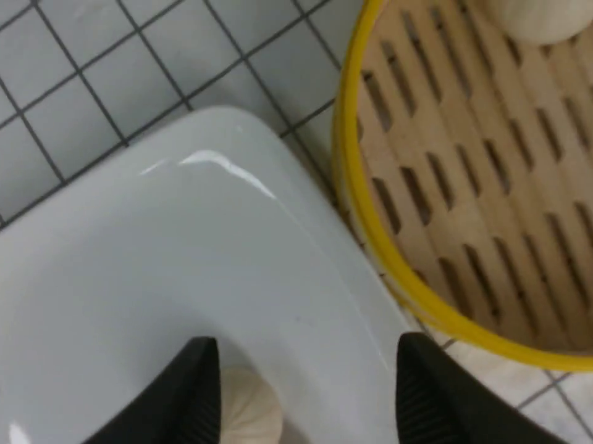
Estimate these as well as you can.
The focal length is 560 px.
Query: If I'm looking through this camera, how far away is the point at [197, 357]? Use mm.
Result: 102
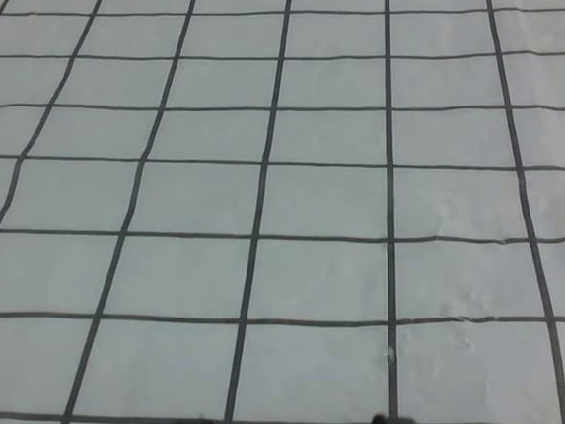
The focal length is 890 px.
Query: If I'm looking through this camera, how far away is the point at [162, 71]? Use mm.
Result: 401
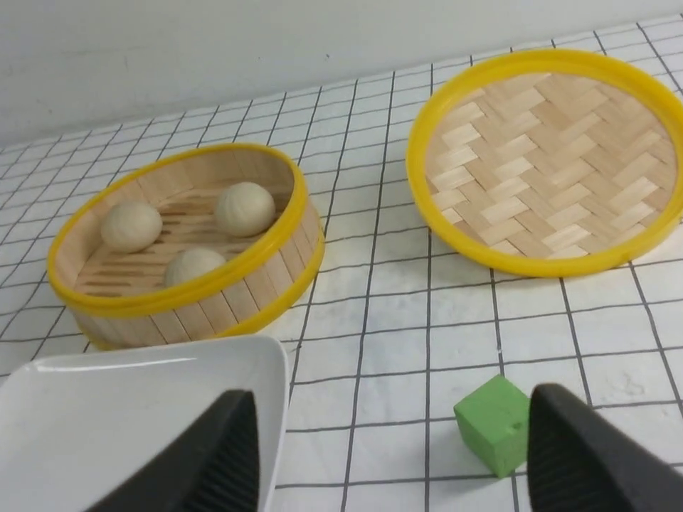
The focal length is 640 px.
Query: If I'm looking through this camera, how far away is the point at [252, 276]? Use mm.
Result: 478
